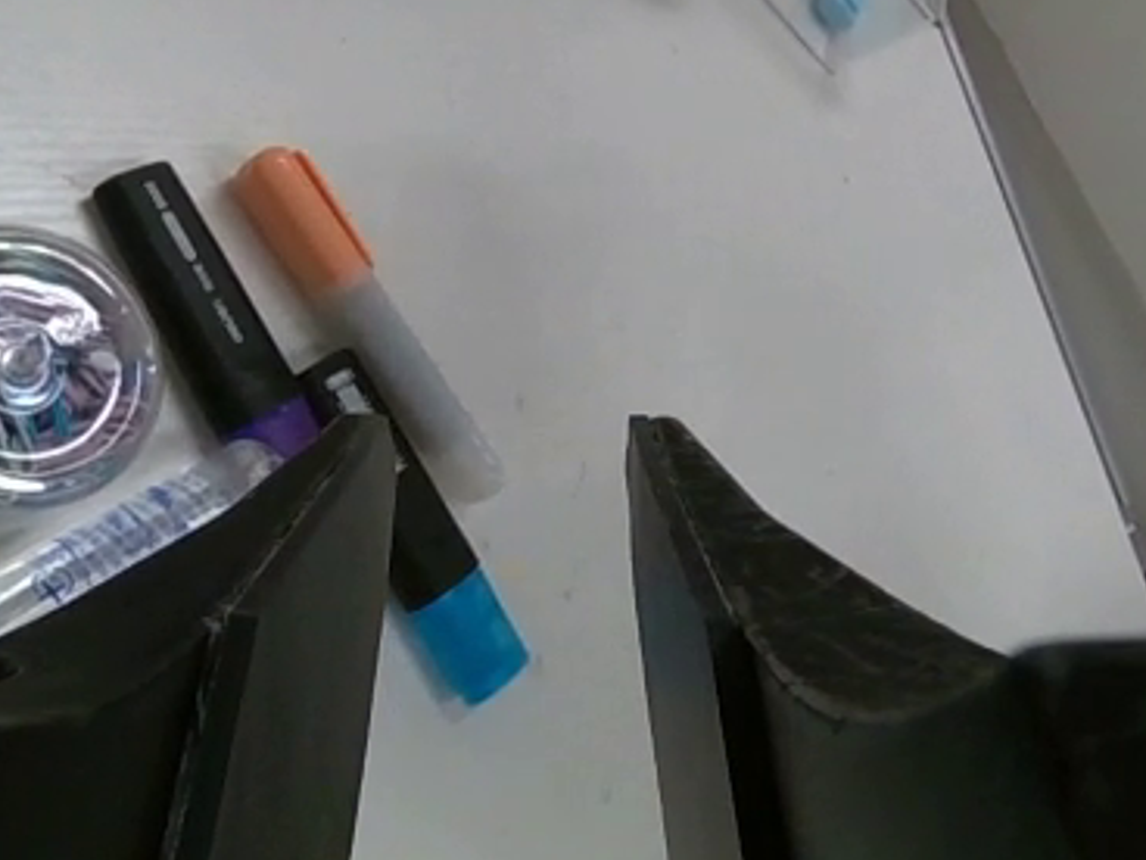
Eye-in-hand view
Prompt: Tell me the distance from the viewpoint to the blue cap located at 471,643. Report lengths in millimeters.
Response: around 338 millimeters

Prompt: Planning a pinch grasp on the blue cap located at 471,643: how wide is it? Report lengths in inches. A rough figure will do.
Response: around 1 inch

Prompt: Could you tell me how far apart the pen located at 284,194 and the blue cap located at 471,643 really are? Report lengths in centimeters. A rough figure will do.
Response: around 14 centimeters

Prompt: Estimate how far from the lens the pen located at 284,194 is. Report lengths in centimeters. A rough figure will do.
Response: around 34 centimeters

